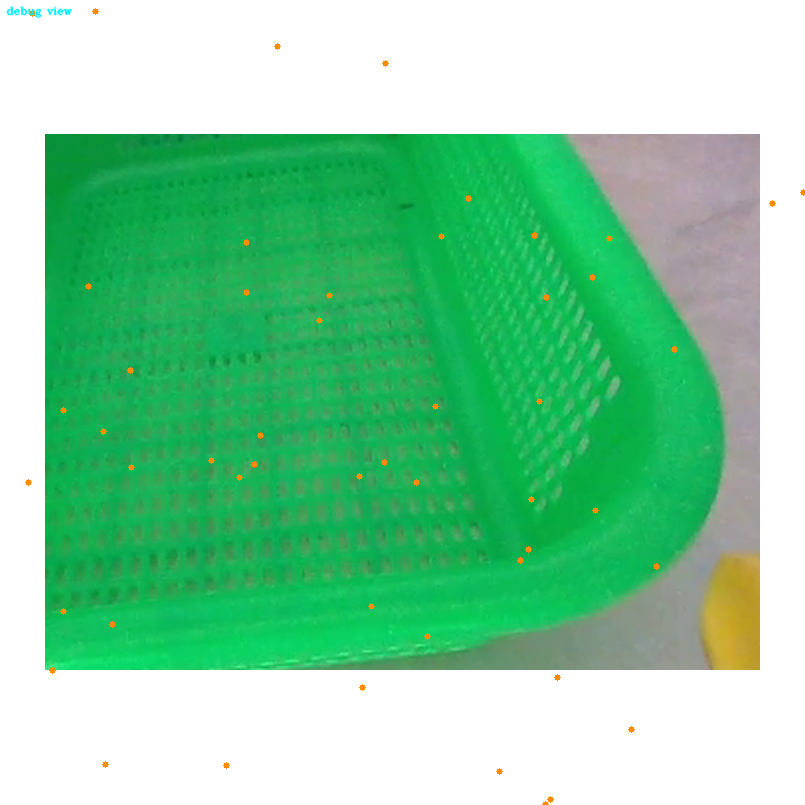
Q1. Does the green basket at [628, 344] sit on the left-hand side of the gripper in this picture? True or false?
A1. False.

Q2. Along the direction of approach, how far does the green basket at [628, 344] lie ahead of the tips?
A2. Depth-wise, along the approach, the green basket at [628, 344] lies in front of the fingers by 11.6 centimeters.

